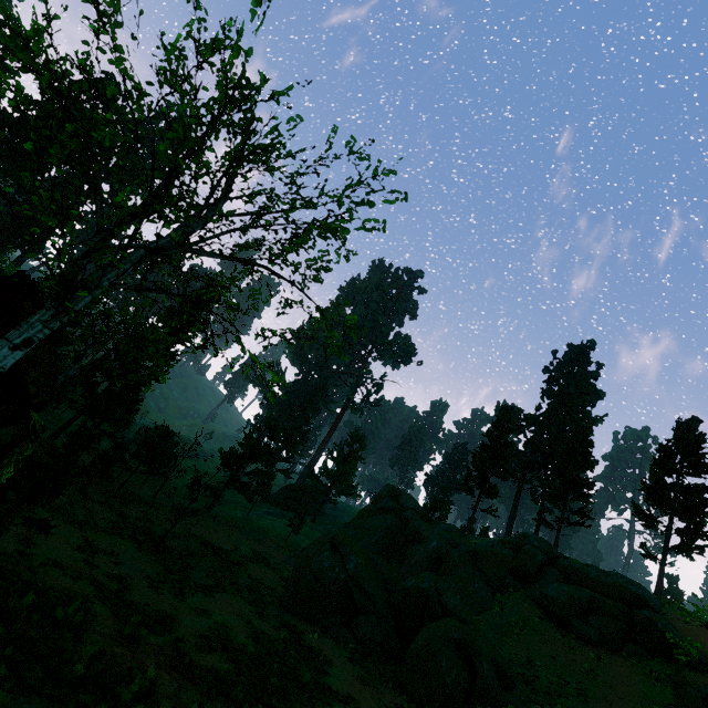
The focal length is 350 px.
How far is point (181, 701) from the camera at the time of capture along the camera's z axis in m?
8.03

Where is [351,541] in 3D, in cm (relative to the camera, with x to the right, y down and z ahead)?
(-18, 1251, 2362)

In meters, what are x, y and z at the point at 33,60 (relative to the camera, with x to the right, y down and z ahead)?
(-8.67, -7.95, 9.58)

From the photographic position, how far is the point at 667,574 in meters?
70.1

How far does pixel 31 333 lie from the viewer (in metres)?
9.03

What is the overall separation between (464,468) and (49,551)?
7018cm

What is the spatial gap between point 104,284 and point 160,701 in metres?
10.2

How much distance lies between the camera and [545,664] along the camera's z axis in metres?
20.7

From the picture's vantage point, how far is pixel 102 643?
335 inches

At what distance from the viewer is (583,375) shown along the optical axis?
198 feet

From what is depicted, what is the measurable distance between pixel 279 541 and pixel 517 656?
2269 centimetres

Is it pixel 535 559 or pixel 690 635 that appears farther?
pixel 535 559

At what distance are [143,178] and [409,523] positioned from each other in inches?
1391

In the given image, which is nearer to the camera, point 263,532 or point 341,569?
point 341,569

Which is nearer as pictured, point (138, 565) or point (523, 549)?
point (138, 565)

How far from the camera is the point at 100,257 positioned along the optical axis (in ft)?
28.3

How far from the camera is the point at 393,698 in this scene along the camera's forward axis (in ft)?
50.6

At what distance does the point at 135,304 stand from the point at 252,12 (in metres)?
26.4

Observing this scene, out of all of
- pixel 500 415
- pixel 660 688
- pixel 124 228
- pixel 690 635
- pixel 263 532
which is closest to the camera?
pixel 124 228

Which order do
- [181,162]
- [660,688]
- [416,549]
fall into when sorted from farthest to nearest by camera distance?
[416,549]
[660,688]
[181,162]

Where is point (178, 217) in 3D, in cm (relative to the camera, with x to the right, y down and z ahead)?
(-414, -322, 835)

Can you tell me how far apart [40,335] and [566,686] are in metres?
28.8

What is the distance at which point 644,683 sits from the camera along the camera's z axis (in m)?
18.9
